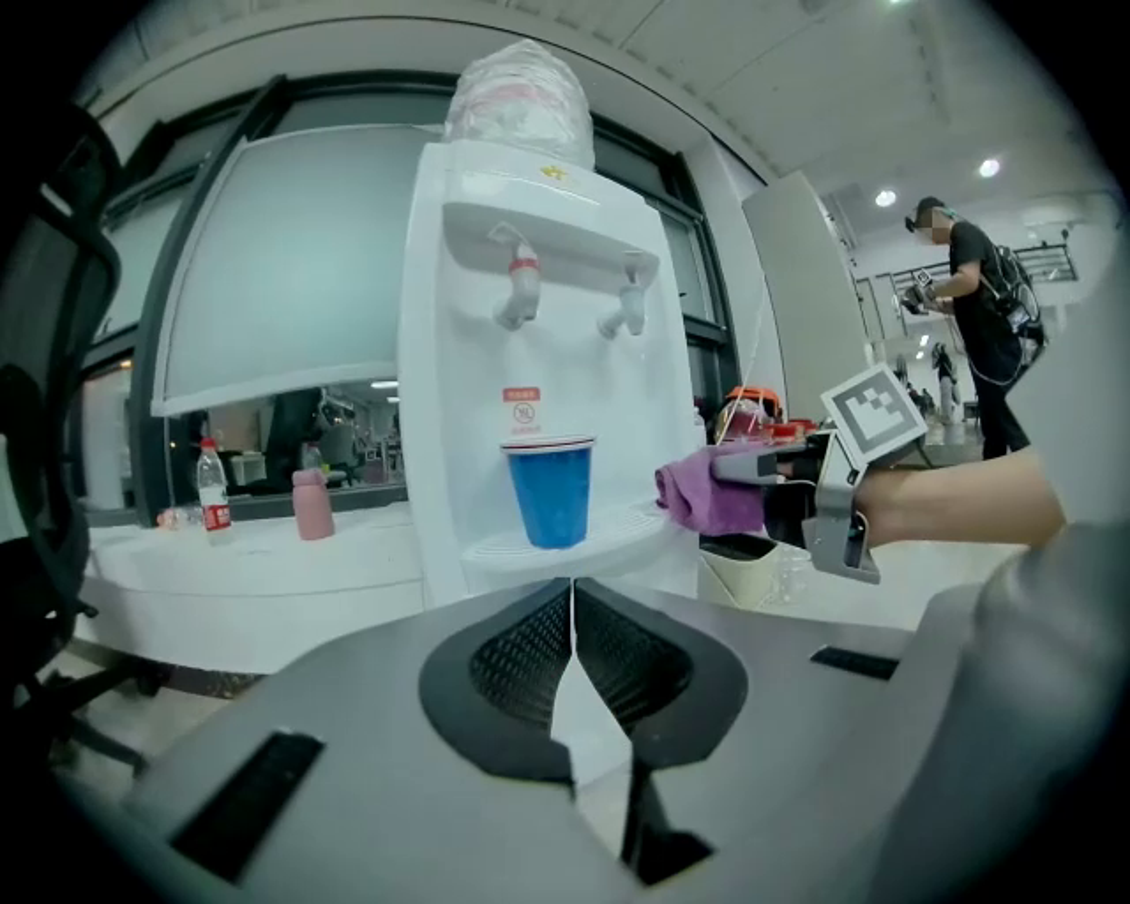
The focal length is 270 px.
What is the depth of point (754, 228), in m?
1.032
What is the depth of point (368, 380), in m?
0.693
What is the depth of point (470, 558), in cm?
18.1
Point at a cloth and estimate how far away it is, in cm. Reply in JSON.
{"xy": [707, 491], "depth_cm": 25.7}
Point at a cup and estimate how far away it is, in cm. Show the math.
Pixel: (549, 495)
Edge pixels: (516, 494), (590, 492)
Span in pixels = sqrt((590 - 516)**2 + (494 - 492)**2) = 74 px
Physical span ~ 5.3 cm
Depth = focal length * physical span / span in pixels = 270 * 5.3 / 74 = 19.3 cm
